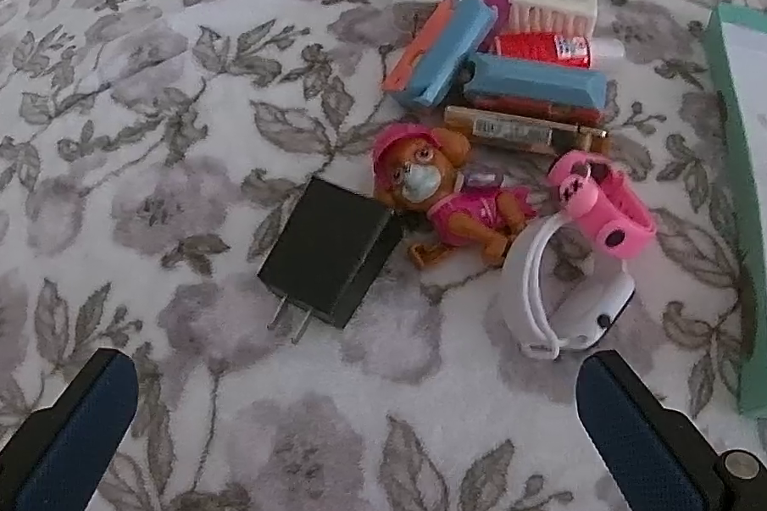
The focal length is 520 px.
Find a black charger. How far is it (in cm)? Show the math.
Pixel: (327, 255)
Endpoints: (278, 239), (367, 288)
Span in the image = √((367 - 278)² + (288 - 239)²) = 102 px
True span ≈ 4.3 cm
Distance = focal length · true span / span in the image = 520 · 4.3 / 102 = 21.9 cm
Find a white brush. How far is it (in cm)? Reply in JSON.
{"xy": [552, 5], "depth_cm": 25.9}
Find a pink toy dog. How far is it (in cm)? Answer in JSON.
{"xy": [441, 200], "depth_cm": 21.9}
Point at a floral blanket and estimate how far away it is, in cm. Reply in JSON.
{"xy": [102, 149], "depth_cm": 29.6}
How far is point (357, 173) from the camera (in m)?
0.258
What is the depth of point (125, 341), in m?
0.232
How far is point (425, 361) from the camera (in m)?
0.208
